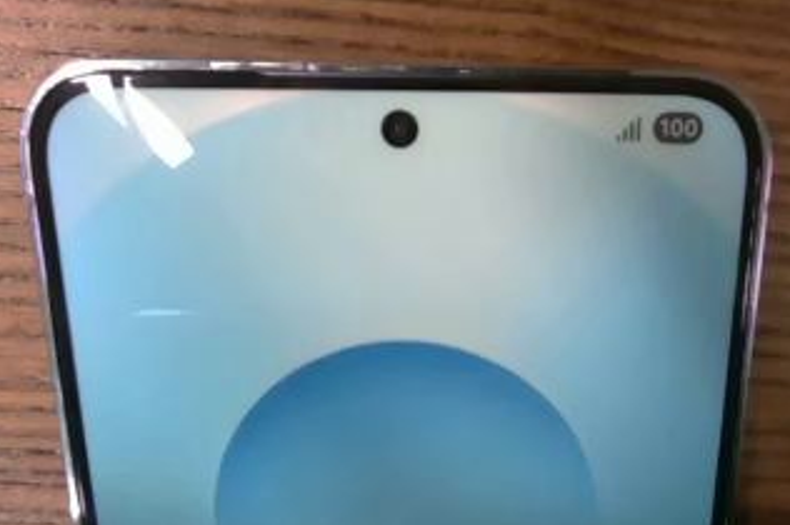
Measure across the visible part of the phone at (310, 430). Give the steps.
Real size ≈ 7.5 cm
Opposite edges: (63, 430), (738, 430)
Apparent size = 738 - 63 = 675 px
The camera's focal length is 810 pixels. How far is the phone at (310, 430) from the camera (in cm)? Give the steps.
Distance = focal length · real size / apparent size = 810 · 7.5 / 675 = 9.0 cm
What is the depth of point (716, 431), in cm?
9.3
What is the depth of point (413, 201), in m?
0.08
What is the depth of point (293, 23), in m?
0.08
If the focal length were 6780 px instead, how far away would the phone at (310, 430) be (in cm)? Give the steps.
Distance = focal length · real size / apparent size = 6780 · 7.5 / 675 = 75.3 cm
